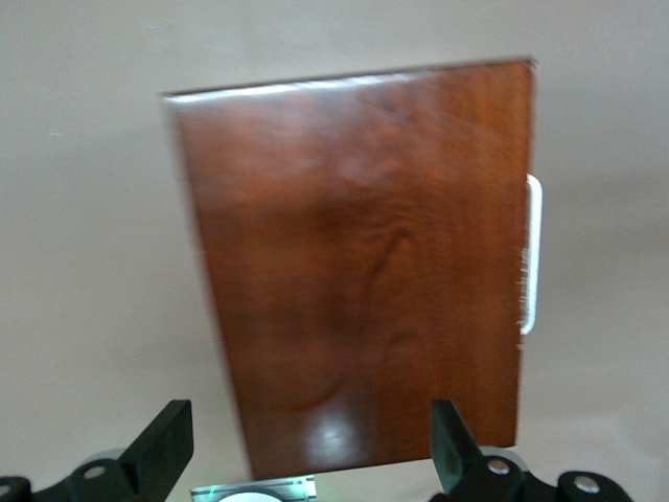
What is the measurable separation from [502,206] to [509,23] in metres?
0.283

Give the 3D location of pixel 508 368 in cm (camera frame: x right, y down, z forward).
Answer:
(15.1, 10.0, 35.7)

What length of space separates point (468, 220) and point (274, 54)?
0.984 feet

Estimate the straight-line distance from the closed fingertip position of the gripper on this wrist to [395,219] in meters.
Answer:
0.178

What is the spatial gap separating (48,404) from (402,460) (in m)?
0.509

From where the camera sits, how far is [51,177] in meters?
0.479

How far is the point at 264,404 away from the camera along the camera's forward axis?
0.352 meters

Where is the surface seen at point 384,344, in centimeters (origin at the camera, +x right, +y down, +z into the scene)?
(3.9, 7.5, 34.1)

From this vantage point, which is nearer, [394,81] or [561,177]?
[394,81]

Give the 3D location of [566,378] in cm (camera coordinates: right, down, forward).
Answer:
(35.2, 18.9, 62.0)

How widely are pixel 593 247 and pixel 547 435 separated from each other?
32.0 centimetres

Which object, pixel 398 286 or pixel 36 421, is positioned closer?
pixel 398 286

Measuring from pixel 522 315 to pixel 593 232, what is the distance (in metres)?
0.293

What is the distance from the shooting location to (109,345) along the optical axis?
55.0cm

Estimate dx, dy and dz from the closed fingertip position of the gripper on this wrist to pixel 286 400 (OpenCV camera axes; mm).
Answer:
(-34, 64, 188)

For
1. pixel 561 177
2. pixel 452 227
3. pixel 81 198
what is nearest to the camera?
pixel 452 227

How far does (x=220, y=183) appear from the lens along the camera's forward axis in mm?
291

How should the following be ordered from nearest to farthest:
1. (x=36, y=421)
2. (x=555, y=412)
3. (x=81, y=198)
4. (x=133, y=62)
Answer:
1. (x=133, y=62)
2. (x=81, y=198)
3. (x=36, y=421)
4. (x=555, y=412)

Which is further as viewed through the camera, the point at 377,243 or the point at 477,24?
the point at 477,24

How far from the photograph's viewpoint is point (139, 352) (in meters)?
0.556

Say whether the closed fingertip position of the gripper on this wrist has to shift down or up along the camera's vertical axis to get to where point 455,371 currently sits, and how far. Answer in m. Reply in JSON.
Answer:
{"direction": "down", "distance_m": 0.040}

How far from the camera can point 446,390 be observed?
36.1cm

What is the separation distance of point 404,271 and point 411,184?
0.068m

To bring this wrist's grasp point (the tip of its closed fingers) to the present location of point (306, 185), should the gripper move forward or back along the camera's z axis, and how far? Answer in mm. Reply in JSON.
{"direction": "forward", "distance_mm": 131}

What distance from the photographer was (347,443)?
0.372 metres

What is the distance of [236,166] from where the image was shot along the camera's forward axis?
0.946 feet

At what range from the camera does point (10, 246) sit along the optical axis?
0.501 metres
